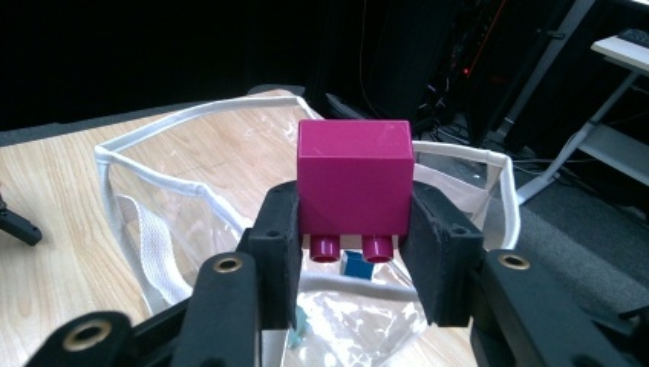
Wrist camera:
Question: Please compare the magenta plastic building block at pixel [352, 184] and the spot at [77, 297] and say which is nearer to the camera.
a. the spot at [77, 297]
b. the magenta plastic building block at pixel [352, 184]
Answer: b

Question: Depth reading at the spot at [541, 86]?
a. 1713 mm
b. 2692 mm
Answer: a

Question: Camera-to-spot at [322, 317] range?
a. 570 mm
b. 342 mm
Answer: b

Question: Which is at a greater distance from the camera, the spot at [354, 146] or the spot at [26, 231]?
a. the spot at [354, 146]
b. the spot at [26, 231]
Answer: b

